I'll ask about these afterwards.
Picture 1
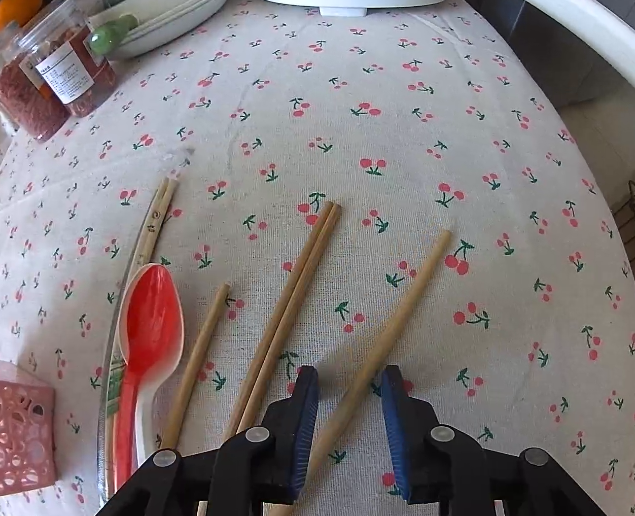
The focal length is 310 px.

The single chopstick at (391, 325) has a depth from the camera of 5.0 in.
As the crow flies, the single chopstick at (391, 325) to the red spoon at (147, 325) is 4.3 in.
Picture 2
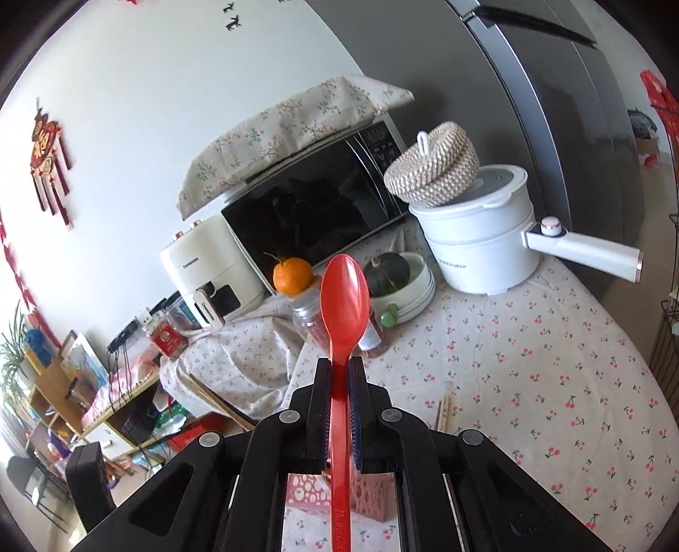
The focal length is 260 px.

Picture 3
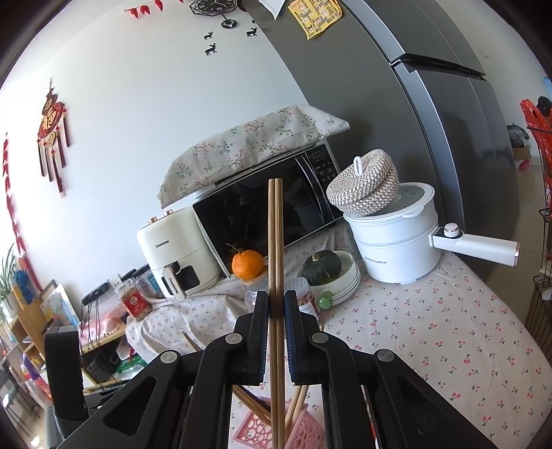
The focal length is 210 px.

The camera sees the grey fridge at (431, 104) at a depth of 12.8 in.
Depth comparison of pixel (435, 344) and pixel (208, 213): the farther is pixel (208, 213).
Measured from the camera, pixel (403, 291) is 16.2 in away.
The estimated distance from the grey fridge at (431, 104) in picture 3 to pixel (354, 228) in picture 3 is 15.1 in.
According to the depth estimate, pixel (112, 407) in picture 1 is 4.7 in from the camera.
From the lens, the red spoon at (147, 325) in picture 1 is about 4.9 in away.
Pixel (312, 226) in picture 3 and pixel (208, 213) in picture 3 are 12.5 in apart.
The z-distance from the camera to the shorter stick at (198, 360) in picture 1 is 5.0 in.
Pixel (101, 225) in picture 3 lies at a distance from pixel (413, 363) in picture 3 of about 49.1 in.
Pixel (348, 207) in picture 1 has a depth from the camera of 6.0 in.
